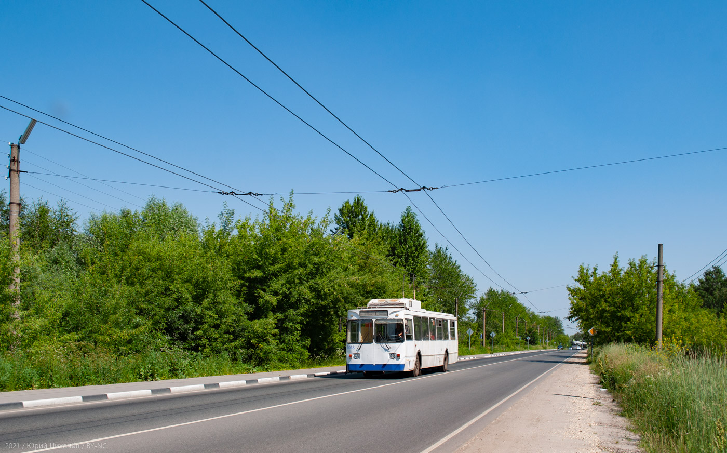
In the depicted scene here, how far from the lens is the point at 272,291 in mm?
26844

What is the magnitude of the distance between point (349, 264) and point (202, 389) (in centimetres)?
1759

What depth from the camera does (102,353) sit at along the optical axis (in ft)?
56.4

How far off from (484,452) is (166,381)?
12.9 metres

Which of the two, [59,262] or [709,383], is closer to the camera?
[709,383]

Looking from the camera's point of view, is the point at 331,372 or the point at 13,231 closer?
the point at 13,231

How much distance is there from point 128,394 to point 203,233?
62.9 feet

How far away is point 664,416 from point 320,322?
21.3 metres

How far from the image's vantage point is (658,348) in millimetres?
20906

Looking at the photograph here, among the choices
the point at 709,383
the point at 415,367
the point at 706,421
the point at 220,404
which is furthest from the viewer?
the point at 415,367

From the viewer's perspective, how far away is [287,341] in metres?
26.5

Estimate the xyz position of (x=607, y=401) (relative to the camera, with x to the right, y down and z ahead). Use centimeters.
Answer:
(740, 531, 1562)

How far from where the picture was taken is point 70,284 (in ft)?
70.1

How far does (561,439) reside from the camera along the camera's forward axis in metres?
9.08

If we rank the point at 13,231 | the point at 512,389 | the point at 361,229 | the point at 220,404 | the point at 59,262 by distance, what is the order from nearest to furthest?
the point at 220,404
the point at 13,231
the point at 512,389
the point at 59,262
the point at 361,229

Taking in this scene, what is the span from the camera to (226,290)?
24.5 meters

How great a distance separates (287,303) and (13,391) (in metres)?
15.0

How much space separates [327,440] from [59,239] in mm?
52621

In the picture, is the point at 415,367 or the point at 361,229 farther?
the point at 361,229

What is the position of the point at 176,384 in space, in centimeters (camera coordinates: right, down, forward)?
(-594, 502, 1642)

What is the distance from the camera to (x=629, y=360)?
1766cm

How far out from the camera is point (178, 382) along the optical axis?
55.9ft

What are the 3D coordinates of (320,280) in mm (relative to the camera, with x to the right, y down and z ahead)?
(-2275, 2882, 27406)
